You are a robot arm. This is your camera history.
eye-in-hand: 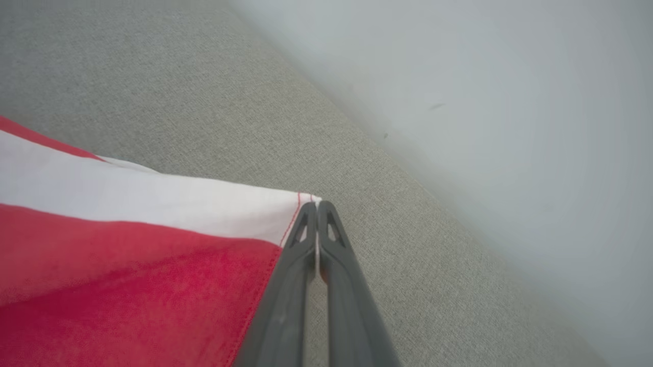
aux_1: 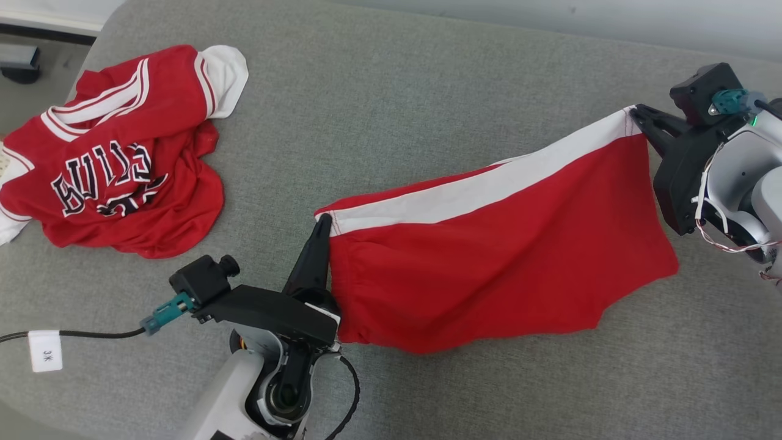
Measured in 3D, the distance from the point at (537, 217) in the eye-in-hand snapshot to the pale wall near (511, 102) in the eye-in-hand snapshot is 6.0 inches.
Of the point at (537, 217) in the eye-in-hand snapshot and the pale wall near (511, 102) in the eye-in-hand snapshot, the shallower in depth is the pale wall near (511, 102) in the eye-in-hand snapshot.
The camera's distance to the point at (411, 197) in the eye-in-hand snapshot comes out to 9.5 inches.
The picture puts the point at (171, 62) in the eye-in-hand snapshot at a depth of 8.9 inches.
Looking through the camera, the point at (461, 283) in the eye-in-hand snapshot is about 8.3 inches away.
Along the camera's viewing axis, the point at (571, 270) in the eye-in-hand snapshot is 12.4 inches out.
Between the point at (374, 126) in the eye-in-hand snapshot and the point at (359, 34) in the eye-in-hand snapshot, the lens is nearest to the point at (359, 34) in the eye-in-hand snapshot.
